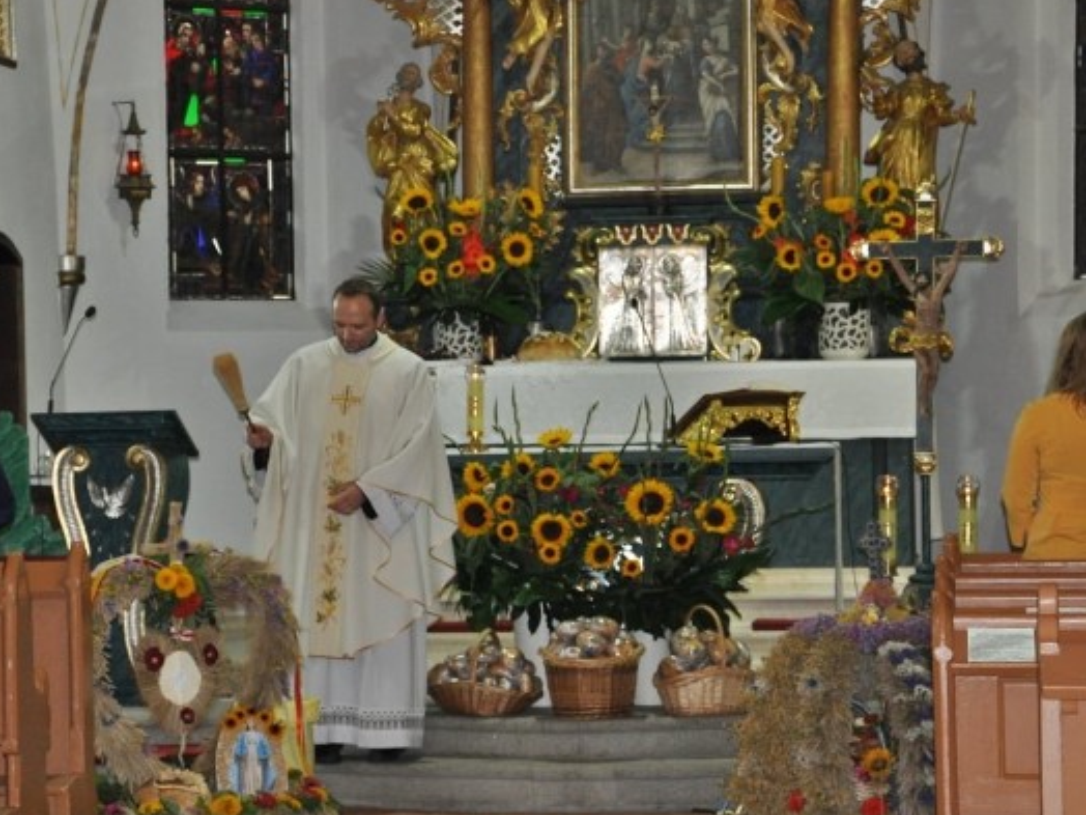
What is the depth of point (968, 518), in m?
11.617
